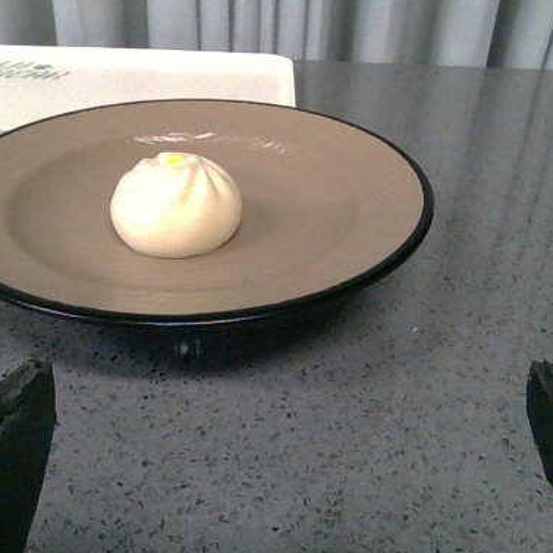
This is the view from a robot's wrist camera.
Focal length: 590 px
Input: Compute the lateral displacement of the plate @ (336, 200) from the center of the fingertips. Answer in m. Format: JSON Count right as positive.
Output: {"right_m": 0.044}
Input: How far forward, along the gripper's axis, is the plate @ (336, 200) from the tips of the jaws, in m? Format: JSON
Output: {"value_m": 0.188}
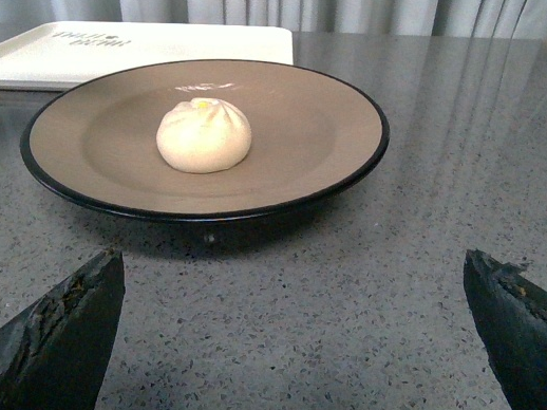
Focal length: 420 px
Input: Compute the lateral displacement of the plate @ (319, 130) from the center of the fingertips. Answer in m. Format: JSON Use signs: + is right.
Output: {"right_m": 0.039}
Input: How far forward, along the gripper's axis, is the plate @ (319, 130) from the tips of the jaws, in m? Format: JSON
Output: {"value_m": 0.191}
